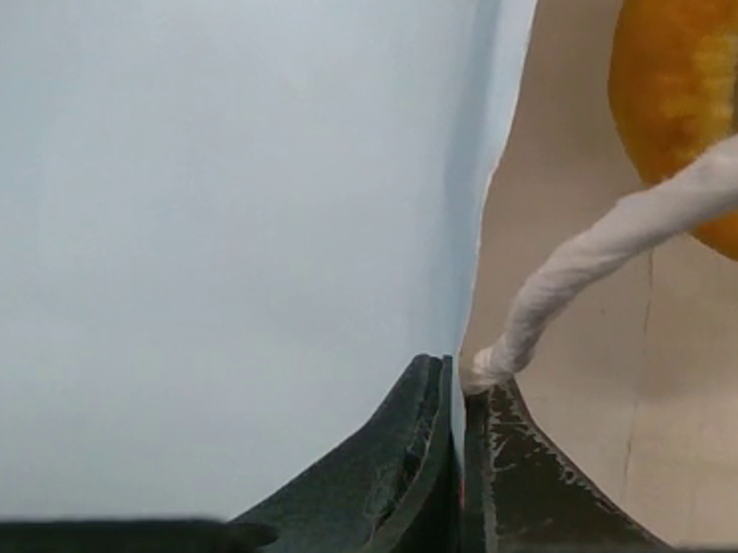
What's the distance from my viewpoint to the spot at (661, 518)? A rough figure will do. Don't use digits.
Twenty-nine centimetres
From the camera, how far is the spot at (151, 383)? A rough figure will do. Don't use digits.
Twenty-one centimetres
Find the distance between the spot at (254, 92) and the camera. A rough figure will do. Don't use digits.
Twenty-one centimetres
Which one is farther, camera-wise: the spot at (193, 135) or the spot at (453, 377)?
The spot at (193, 135)
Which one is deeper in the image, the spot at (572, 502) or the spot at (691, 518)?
The spot at (691, 518)
